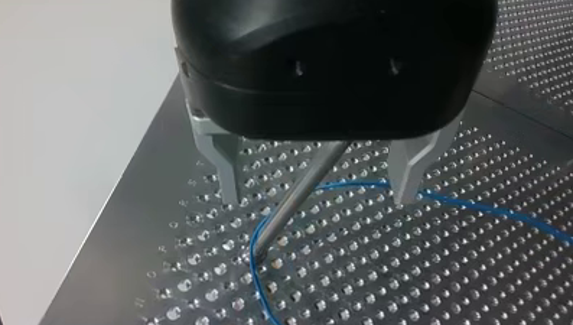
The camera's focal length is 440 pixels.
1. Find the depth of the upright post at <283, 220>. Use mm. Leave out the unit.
277
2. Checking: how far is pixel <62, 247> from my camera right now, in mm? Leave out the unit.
287
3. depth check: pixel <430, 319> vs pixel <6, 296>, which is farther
pixel <430, 319>
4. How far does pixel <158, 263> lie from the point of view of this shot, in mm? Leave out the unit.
304
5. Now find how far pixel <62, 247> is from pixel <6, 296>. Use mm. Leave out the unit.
42
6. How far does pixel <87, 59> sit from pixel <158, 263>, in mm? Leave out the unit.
192
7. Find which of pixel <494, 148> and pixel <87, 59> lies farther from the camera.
pixel <494, 148>
